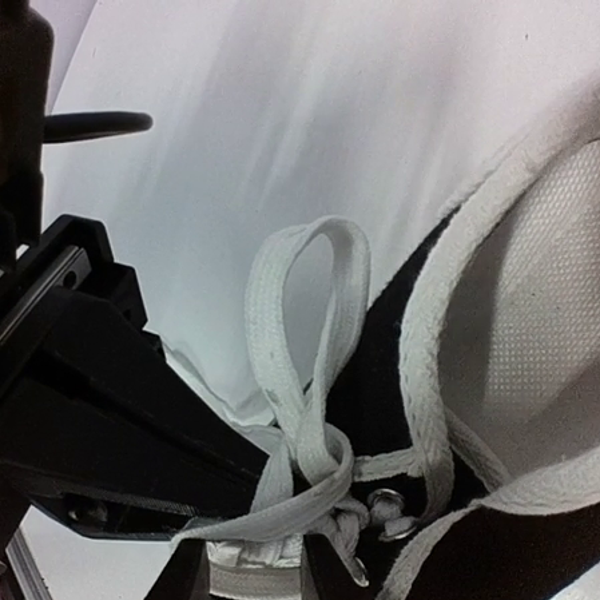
Question: Is the wrapped crossing located at (342, 497) located at the right of the gripper, in this picture?
Answer: yes

Question: Please estimate how far the wrapped crossing located at (342, 497) lies ahead of the gripper tips along its pointing axis.
Answer: That'd be 0.2in.

